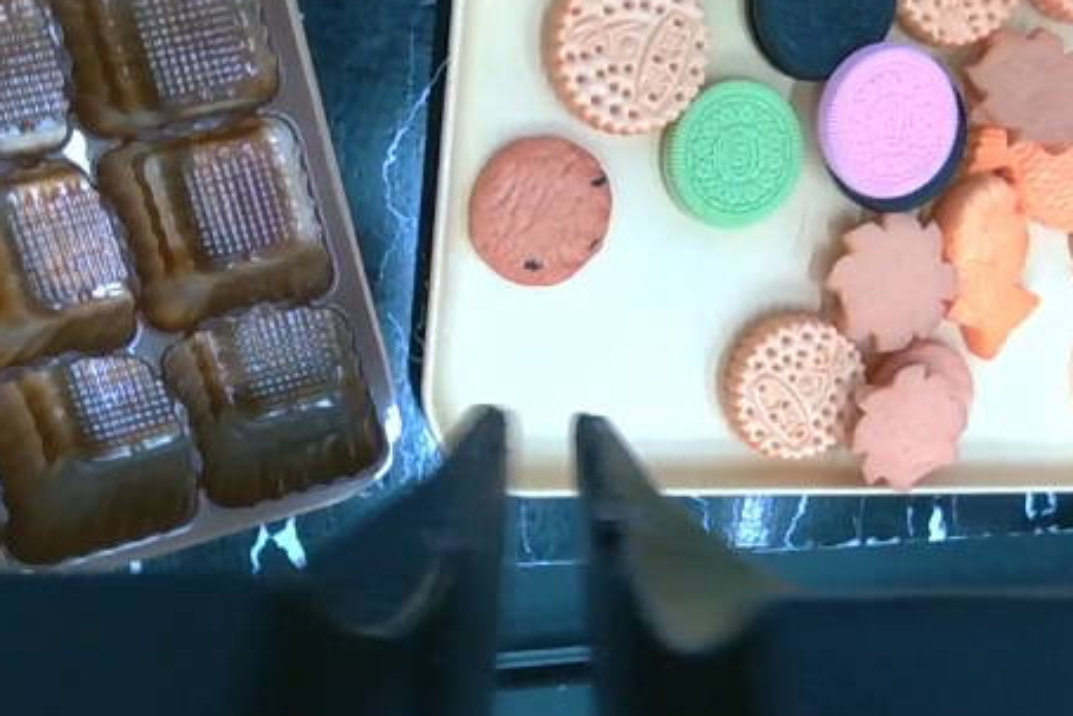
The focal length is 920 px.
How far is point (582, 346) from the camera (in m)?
0.283
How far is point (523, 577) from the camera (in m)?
0.315
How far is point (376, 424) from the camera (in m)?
0.216
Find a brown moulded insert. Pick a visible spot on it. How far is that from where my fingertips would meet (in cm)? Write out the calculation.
Where the fingertips would meet: pixel (544, 437), depth ~ 14.9 cm
Brown moulded insert: pixel (83, 438), depth ~ 20.5 cm
Ahead = object depth - fingertip depth = 20.5 - 14.9 = 5.6 cm
Right of the fingertips ~ -10.4 cm
Down from the fingertips ~ 0.8 cm
Distance = sqrt(ahead**2 + right**2 + down**2) = sqrt(5.6**2 + (-10.4)**2 + 0.8**2) = 11.8 cm
